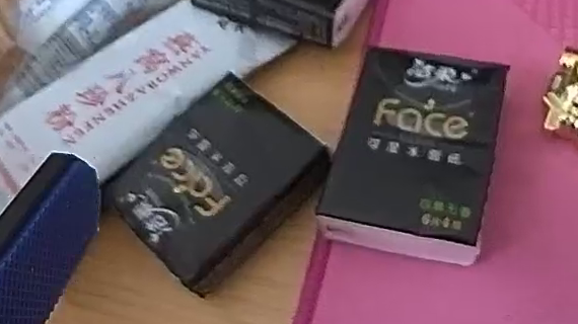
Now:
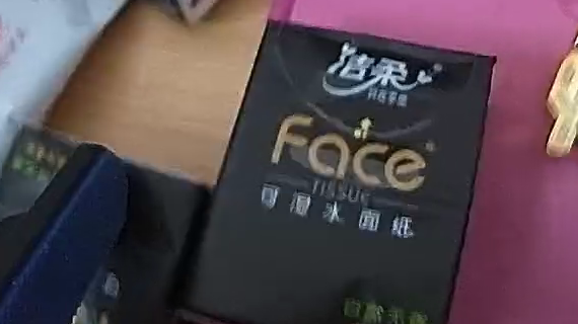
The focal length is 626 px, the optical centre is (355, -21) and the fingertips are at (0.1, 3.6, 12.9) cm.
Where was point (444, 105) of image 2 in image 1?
[479, 91]
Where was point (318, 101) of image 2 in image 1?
[402, 90]
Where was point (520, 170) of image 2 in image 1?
[526, 140]
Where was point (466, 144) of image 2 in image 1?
[492, 114]
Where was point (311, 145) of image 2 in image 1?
[399, 114]
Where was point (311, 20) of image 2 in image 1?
[395, 46]
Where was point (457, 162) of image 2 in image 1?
[487, 123]
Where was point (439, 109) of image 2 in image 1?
[476, 94]
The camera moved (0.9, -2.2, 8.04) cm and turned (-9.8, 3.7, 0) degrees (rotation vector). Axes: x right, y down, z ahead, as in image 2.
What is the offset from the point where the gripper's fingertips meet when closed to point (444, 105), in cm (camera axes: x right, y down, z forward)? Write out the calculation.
Same point in image 1: (479, 91)
Lens distortion: small
Corrected for the turn = (479, 91) rotated by (9.8, -3.7, 0) degrees = (436, -18)
Shift in y = -18 − 105 = -123 px
Pixels from centre = -18 − (-21) = 3 px
Depth = (focal length × move down − pixels from centre × move ahead) ÷ shift = (626 × (-2.2) − 3 × 8.04) ÷ (-123) = (-1377.2 − 24.12) ÷ (-123) = -1401.32 ÷ (-123) = 11.4 cm
Right of the camera = (x − centre x) × depth ÷ focal length = (444 − 355) × 11.4 ÷ 626 = 1.6 cm
Down from the camera = (y − centre y) × depth ÷ focal length = (105 − (-21)) × 11.4 ÷ 626 = 2.3 cm
From the fingertips = (right, down, depth) − fingertips = (1.6, 2.3, 11.4) − (0.1, 3.6, 12.9) = (1.5, -1.3, -1.5) cm
Between the fingers? maybe
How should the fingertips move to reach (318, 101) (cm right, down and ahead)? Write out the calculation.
Same point in image 1: (402, 90)
Lens distortion: small
Corrected for the turn = (402, 90) rotated by (9.8, -3.7, 0) degrees = (361, -18)
Shift in y = -18 − 101 = -119 px
Pixels from centre = -18 − (-21) = 3 px
Depth = (focal length × move down − pixels from centre × move ahead) ÷ shift = (626 × (-2.2) − 3 × 8.04) ÷ (-119) = (-1377.2 − 24.12) ÷ (-119) = -1401.32 ÷ (-119) = 11.8 cm
Right of the camera = (x − centre x) × depth ÷ focal length = (318 − 355) × 11.8 ÷ 626 = -0.7 cm
Down from the camera = (y − centre y) × depth ÷ focal length = (101 − (-21)) × 11.8 ÷ 626 = 2.3 cm
From the fingertips = (right, down, depth) − fingertips = (-0.7, 2.3, 11.8) − (0.1, 3.6, 12.9) = (-0.8, -1.3, -1.1) cm
Between the fingers? maybe
